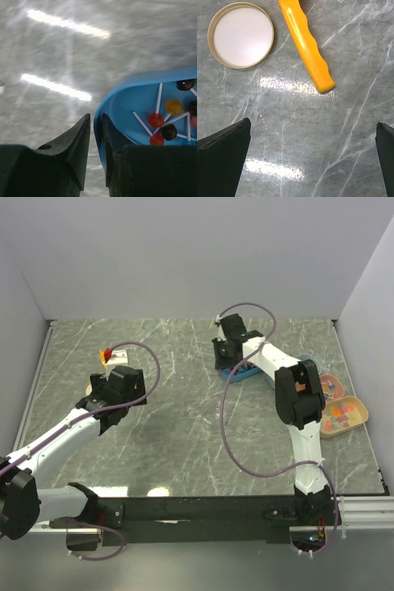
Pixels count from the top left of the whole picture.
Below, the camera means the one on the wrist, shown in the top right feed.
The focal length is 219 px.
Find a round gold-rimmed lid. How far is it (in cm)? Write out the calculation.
Pixel: (240, 34)
Edges: (207, 35), (273, 35)
Size in pixels = 273 - 207 = 66 px
Physical size: about 8.7 cm
Depth = focal length * physical size / size in pixels = 219 * 8.7 / 66 = 28.9 cm
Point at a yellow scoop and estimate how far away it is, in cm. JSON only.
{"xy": [303, 26], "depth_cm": 24.7}
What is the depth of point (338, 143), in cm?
26.8
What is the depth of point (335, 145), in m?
0.27
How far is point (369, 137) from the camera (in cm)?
26.6
